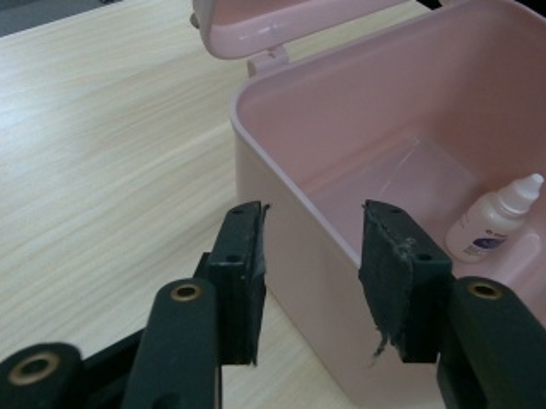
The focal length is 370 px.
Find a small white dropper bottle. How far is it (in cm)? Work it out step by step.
Location: (492, 220)
Opposite edges: (479, 197), (513, 231)
Size in pixels = sqrt((513 - 479)**2 + (231 - 197)**2) = 48 px
True size ~ 2.9 cm
Depth = focal length * true size / size in pixels = 370 * 2.9 / 48 = 22.4 cm
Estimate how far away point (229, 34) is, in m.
0.162
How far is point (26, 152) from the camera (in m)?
0.282
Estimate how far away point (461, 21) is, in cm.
25.3
